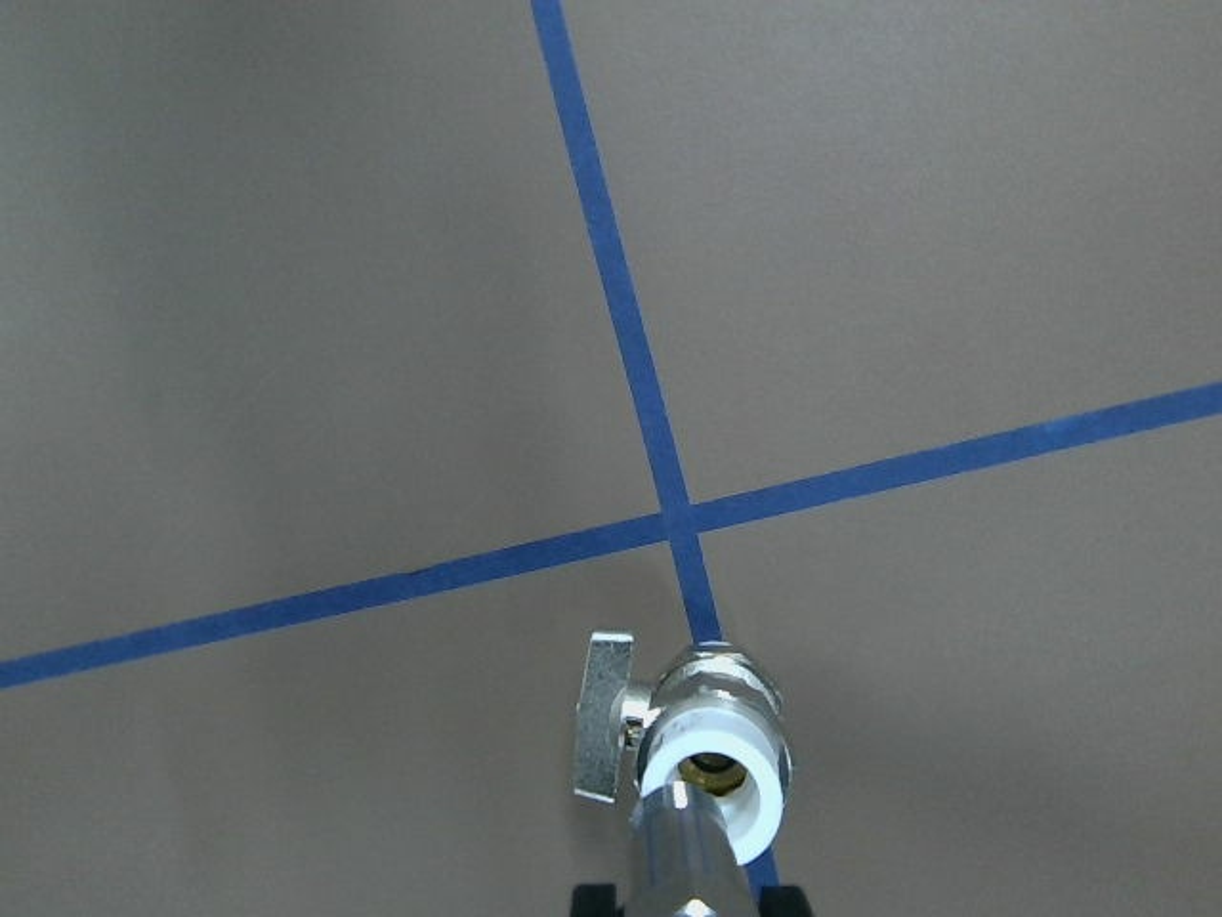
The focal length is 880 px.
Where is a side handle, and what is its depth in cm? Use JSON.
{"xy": [608, 715], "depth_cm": 25.8}
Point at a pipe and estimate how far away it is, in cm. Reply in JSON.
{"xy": [673, 862], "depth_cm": 15.5}
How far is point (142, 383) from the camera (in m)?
0.328
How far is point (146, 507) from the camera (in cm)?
32.9
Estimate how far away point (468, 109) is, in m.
0.309
